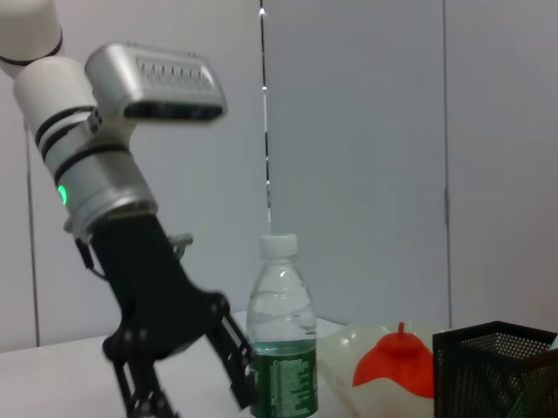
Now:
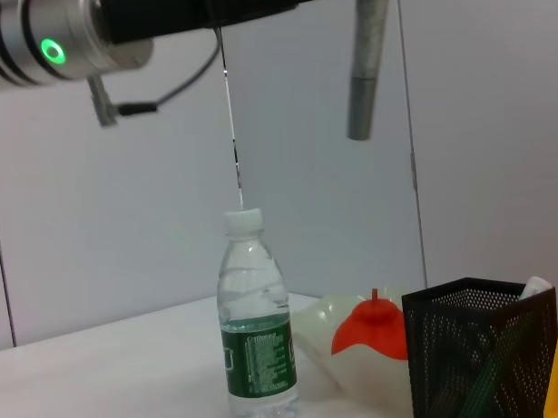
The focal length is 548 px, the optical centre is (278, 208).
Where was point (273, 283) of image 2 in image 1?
[303, 309]
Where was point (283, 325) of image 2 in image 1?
[309, 352]
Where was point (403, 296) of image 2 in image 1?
[434, 336]
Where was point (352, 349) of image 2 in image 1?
[376, 382]
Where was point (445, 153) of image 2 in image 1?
[480, 192]
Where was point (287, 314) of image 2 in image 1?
[314, 340]
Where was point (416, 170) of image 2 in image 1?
[448, 206]
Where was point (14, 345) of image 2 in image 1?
[38, 345]
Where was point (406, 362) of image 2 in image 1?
[431, 400]
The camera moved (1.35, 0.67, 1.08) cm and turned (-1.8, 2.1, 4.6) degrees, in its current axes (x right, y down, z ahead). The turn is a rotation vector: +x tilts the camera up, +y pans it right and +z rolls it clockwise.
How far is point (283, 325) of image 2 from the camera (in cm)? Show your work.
Same point in image 1: (309, 352)
Lens distortion: small
Corrected for the turn = (309, 352) rotated by (1.8, -2.1, -4.6) degrees = (299, 331)
Shift in x = 299 - 283 = 16 px
Pixels from centre = 299 - 278 = 21 px
Depth = (focal length × move right - pixels from centre × move ahead) / shift = (548 × 1.35 - 21 × 1.08) / 16 = (739.8 - 22.68) / 16 = 717.12 / 16 = 44.8 cm
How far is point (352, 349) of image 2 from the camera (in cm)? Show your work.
Same point in image 1: (376, 382)
Lens distortion: small
Corrected for the turn = (376, 382) rotated by (1.8, -2.1, -4.6) degrees = (367, 355)
Shift in x = 367 - 352 = 15 px
Pixels from centre = 367 - 278 = 89 px
Depth = (focal length × move right - pixels from centre × move ahead) / shift = (548 × 1.35 - 89 × 1.08) / 15 = (739.8 - 96.12) / 15 = 643.68 / 15 = 42.9 cm
